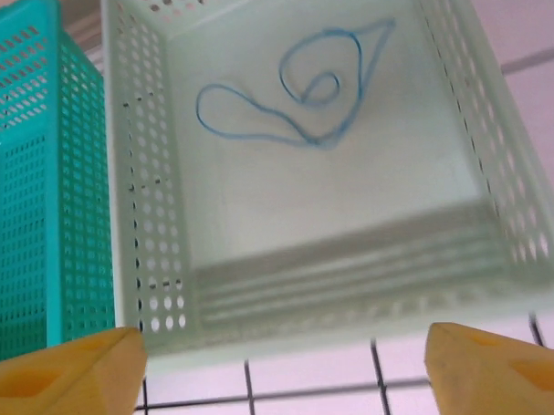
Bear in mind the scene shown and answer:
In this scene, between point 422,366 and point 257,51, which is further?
point 257,51

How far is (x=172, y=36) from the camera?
376 mm

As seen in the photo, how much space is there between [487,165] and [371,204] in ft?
0.261

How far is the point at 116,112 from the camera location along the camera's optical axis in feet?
0.925

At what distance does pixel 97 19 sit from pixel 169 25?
126 millimetres

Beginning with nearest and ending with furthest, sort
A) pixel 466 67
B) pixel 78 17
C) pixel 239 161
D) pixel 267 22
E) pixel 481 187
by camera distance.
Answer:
1. pixel 466 67
2. pixel 481 187
3. pixel 239 161
4. pixel 267 22
5. pixel 78 17

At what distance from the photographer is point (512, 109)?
0.178 metres

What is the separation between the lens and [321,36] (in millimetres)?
316

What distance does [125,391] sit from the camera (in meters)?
0.082

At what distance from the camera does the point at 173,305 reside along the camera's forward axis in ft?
0.894

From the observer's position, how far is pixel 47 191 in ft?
0.811

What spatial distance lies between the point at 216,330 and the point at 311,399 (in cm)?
9.0

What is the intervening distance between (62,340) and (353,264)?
0.198 metres

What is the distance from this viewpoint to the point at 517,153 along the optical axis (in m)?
0.182

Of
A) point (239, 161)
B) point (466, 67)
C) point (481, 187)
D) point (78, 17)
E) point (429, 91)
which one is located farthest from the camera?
point (78, 17)

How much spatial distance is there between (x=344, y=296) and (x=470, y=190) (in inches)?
4.53

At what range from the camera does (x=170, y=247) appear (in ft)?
0.954

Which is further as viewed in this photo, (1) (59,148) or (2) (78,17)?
(2) (78,17)

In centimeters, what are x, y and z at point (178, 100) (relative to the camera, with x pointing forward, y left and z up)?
(35.9, 9.8, 10.6)

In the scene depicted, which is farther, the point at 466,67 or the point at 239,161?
the point at 239,161

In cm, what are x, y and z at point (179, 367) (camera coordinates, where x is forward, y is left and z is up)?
(21.3, 5.8, -9.6)

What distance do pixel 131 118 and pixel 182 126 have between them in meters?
0.060

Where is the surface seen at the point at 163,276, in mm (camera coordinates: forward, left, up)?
(273, 86, -53)
